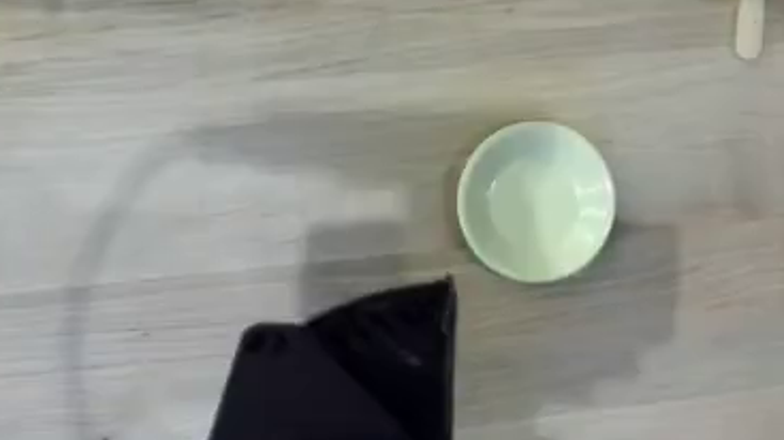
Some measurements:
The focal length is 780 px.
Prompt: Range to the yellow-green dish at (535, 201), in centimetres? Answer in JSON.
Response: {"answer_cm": 39.3}

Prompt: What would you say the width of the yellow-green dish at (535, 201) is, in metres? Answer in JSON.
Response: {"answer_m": 0.081}

